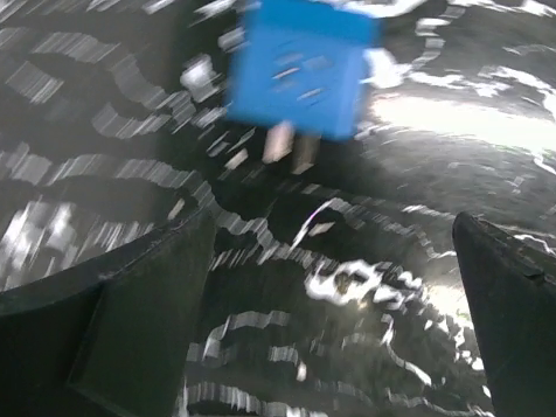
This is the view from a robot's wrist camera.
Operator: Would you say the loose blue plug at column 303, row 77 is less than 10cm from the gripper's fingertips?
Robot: yep
